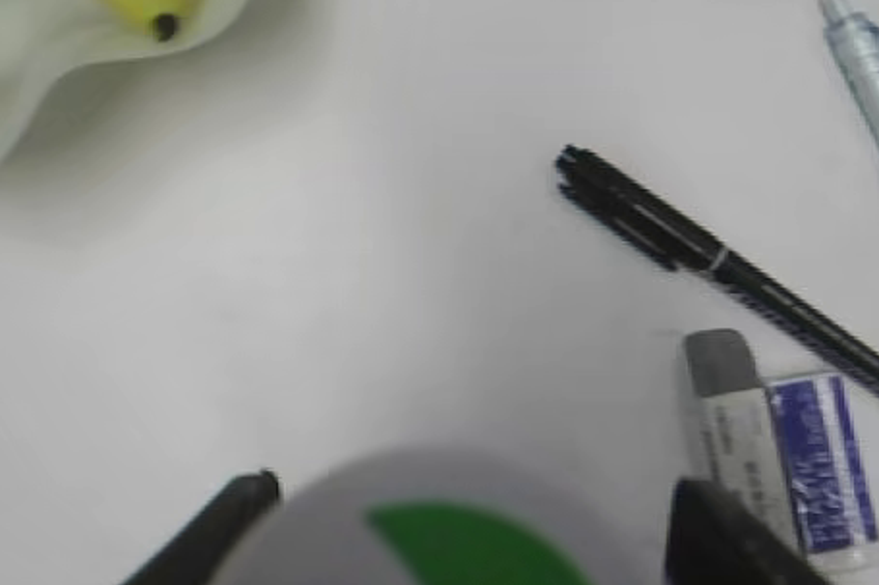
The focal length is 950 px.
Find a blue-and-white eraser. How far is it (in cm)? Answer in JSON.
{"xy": [841, 539], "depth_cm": 24.3}
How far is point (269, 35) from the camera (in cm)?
26.0
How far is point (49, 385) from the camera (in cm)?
25.3
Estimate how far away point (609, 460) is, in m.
0.25
